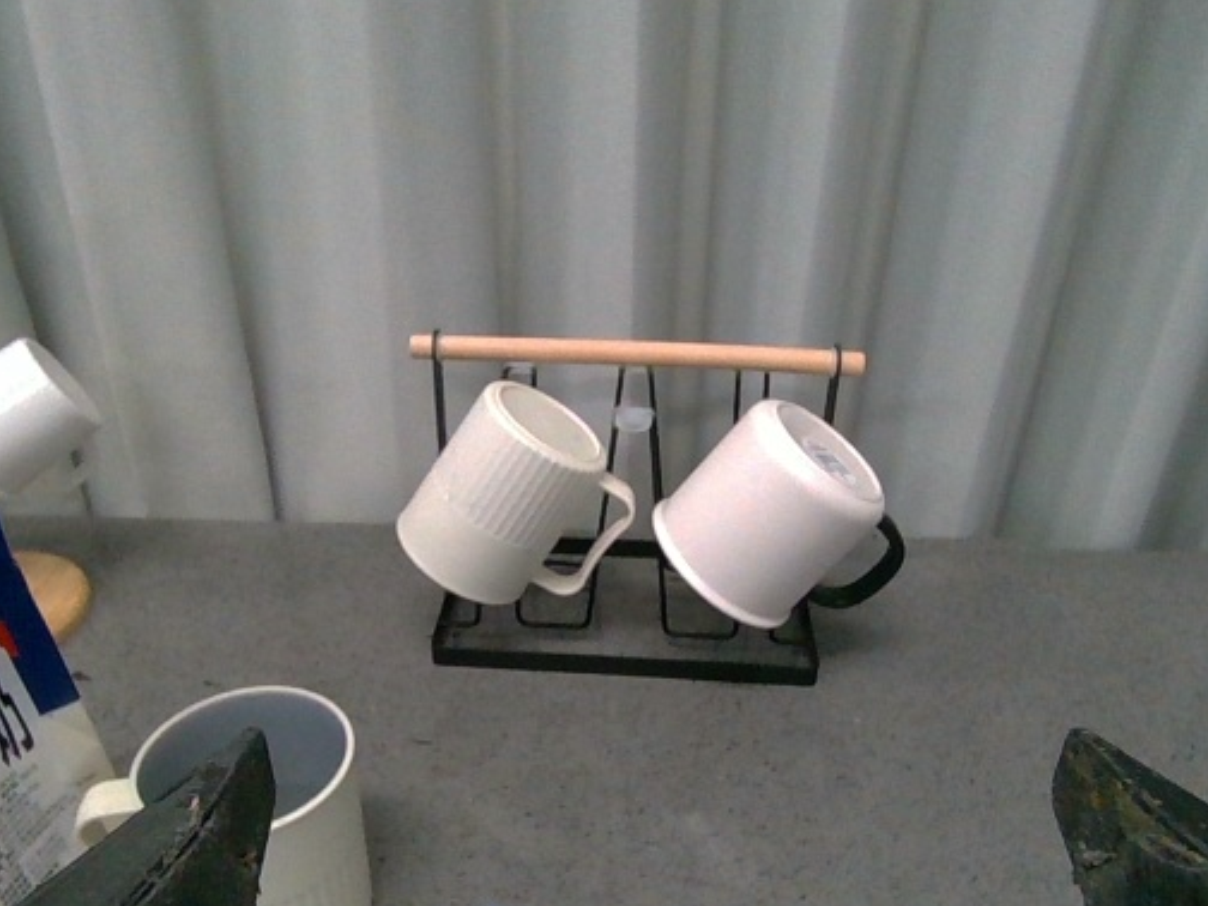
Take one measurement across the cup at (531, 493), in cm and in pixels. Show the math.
Actual size ≈ 11.5 cm
Endpoints: (463, 598), (581, 420)
Size in the image = sqrt((581 - 463)^2 + (598 - 420)^2) = 214 px
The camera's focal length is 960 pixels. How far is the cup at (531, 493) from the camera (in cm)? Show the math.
Distance = focal length * actual size / size in the image = 960 * 11.5 / 214 = 51.6 cm
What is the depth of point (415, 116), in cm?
56.2
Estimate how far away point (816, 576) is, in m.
0.49
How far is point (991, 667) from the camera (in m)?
0.57
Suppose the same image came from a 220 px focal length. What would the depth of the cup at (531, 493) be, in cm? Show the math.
Distance = focal length * actual size / size in the image = 220 * 11.5 / 214 = 11.8 cm
